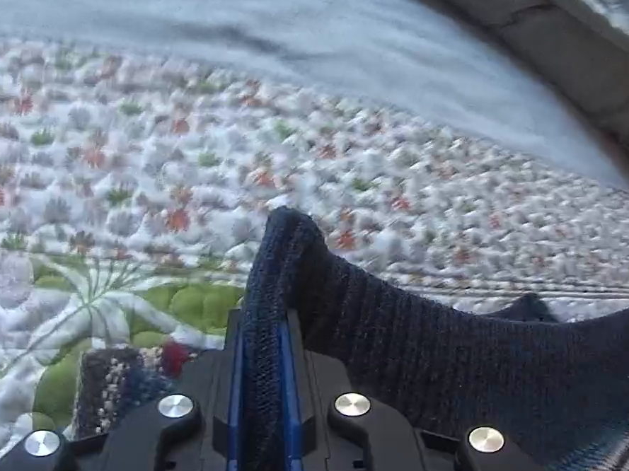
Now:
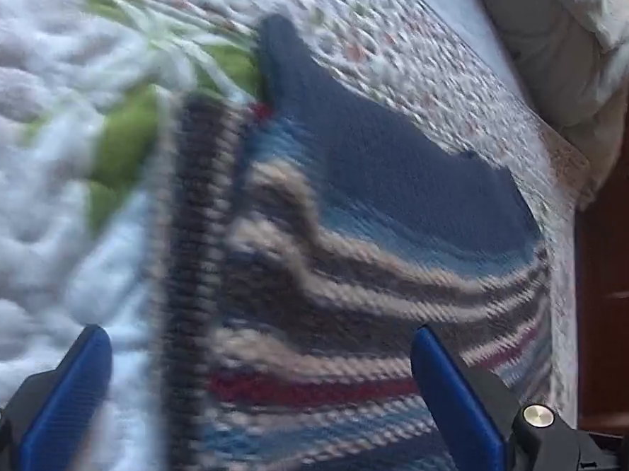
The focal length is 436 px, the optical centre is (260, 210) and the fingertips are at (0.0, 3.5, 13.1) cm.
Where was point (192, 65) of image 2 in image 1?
[125, 315]
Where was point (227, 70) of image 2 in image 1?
[170, 308]
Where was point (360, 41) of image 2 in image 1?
[355, 224]
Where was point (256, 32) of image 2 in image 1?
[211, 258]
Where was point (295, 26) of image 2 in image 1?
[258, 239]
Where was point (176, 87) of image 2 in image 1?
[108, 337]
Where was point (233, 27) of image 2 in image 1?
[180, 263]
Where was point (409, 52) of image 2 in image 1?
[435, 208]
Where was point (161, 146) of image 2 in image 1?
[75, 393]
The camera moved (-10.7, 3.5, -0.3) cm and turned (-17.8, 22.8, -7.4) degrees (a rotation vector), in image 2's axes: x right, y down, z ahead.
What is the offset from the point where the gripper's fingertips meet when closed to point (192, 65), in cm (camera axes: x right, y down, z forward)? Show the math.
In image 1: (125, 315)
Lens distortion: small
Without the rotation = (125, 315) rotated by (17.8, -22.8, 7.4) degrees = (-107, 149)
Parallax in x = -107 - 192 = -299 px
Pixels from centre = -107 - 260 = -367 px
Depth = (focal length * move right - pixels from centre * move ahead) / parallax = (436 * (-10.7) - (-367) * (-0.3)) / (-299) = (-4665.2 - 110.1) / (-299) = -4775.3 / (-299) = 16.0 cm
Right of the camera: about -2.6 cm
Down from the camera: about -5.6 cm
Offset = (right, down, depth) - fingertips = (-2.6, -5.6, 16.0) - (0.0, 3.5, 13.1) = (-2.6, -9.1, 2.9) cm
Would closing now pinch that exact spot? no
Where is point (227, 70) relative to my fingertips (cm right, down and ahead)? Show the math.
In image 1: (170, 308)
Lens distortion: small
Without the rotation = (170, 308) rotated by (17.8, -22.8, 7.4) degrees = (-42, 147)
Parallax in x = -42 - 227 = -269 px
Pixels from centre = -42 - 260 = -302 px
Depth = (focal length * move right - pixels from centre * move ahead) / parallax = (436 * (-10.7) - (-302) * (-0.3)) / (-269) = (-4665.2 - 90.6) / (-269) = -4755.8 / (-269) = 17.7 cm
Right of the camera: about -1.4 cm
Down from the camera: about -5.9 cm
Offset = (right, down, depth) - fingertips = (-1.4, -5.9, 17.7) - (0.0, 3.5, 13.1) = (-1.4, -9.4, 4.6) cm
Would closing now pinch that exact spot? no
